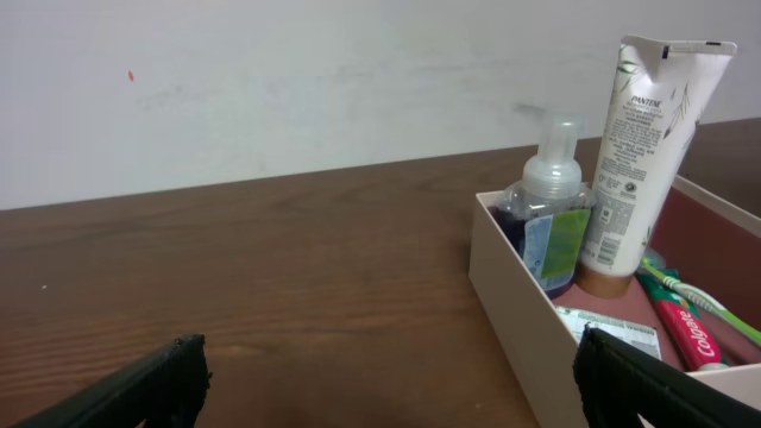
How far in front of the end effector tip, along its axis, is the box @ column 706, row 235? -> 209 millimeters.
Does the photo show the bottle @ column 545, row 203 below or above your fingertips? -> Above.
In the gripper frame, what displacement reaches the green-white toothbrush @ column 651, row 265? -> 242 millimeters right; 122 millimeters down; 221 millimeters forward.
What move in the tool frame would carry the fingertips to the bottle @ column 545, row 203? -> 122 millimeters right; 48 millimeters down; 194 millimeters forward.
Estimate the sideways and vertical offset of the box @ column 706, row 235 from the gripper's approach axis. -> 270 millimeters right; 84 millimeters down.
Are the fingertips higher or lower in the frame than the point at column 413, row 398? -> Higher.
